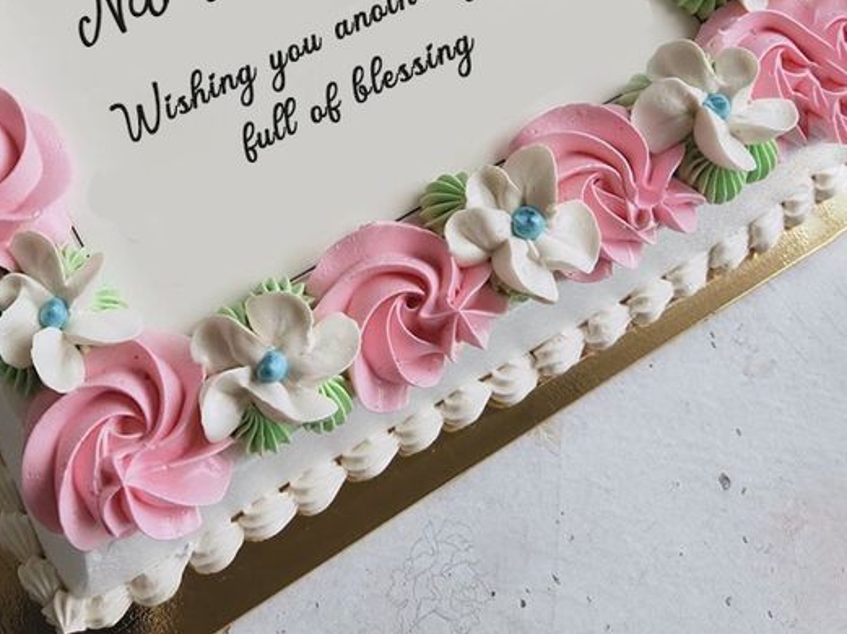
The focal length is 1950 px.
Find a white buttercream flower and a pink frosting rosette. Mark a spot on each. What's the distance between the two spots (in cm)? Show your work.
White buttercream flower: at (708, 104), depth: about 46.3 cm
Pink frosting rosette: at (124, 447), depth: about 42.5 cm
Offset in the image plane: about 15.5 cm
Depth offset = 46.3 - 42.5 = 3.8 cm
Distance = sqrt(offset in the image plane^2 + depth offset^2) = sqrt(15.5^2 + 3.8^2) = 16.0 cm
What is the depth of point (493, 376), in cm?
49.4
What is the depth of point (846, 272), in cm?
57.4
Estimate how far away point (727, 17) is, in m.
0.482
